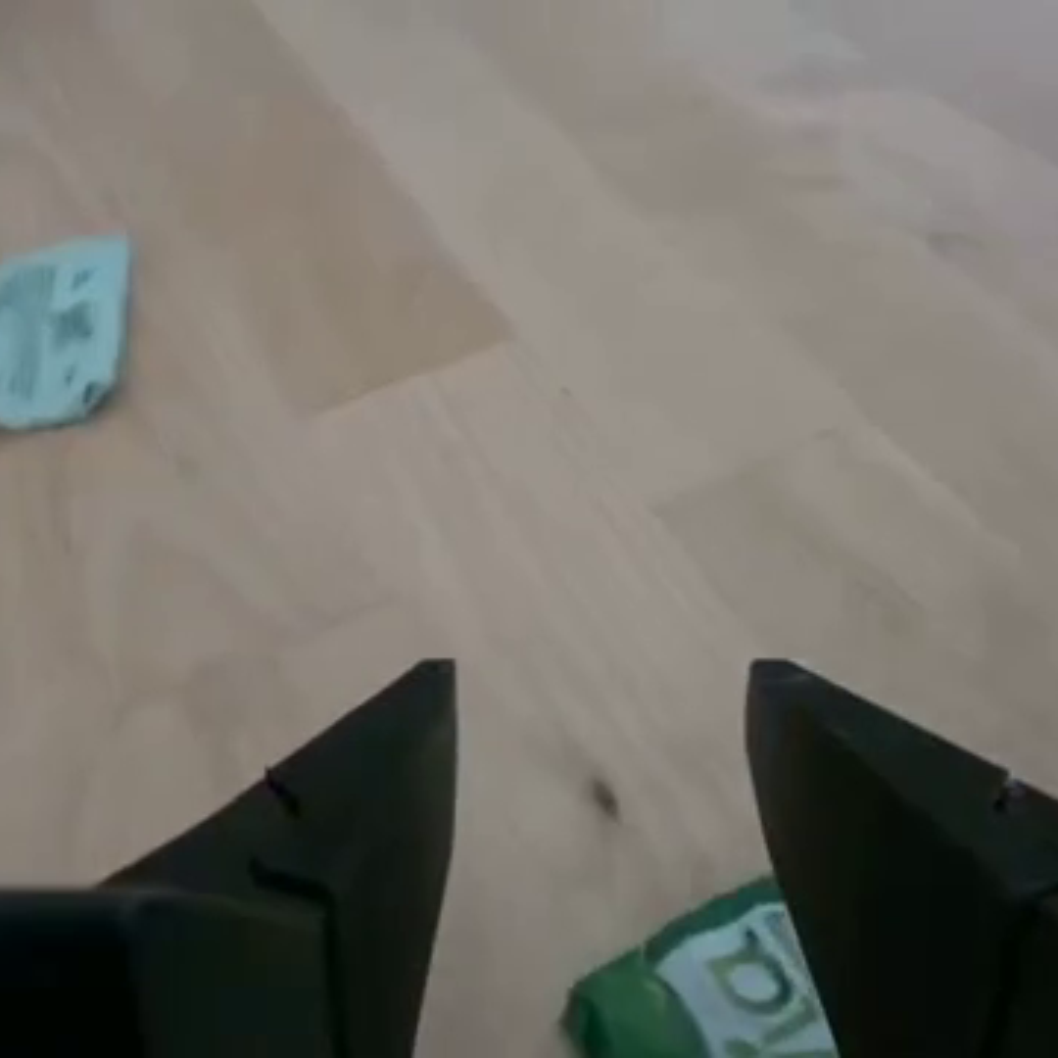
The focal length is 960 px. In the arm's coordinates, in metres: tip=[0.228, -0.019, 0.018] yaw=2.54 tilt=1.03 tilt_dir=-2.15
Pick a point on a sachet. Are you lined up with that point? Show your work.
Sachet: at (715, 988)
Going straight down, the gripper lands at: (588, 822)
Offset right in the image ~ 0.015 m
Offset up in the image ~ -0.024 m
Image right, in the arm's axes = (cos(yaw), sin(yaw)) = (cos(2.54), sin(2.54)) = (-0.824, 0.566)
Image up, in the arm's axes = (-sin(yaw), cos(yaw)) = (-0.566, -0.824)
Move = offset right * image right + offset up * image up = 0.015 * (-0.824, 0.566) + (-0.024) * (-0.566, -0.824) = (0.001, 0.028) m
New position = tip + move = (0.228, -0.019) + (0.001, 0.028) = (0.229, 0.009) m
Distance to move = sqrt(0.001**2 + 0.028**2) = 0.028 m
Lined up (within 0.02 m)? 0.028 >= 0.02, so no
